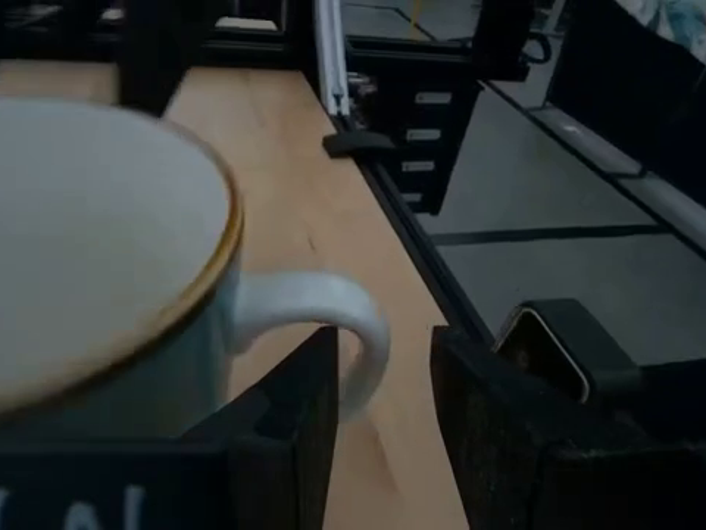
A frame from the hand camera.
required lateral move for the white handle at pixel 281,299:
Left.
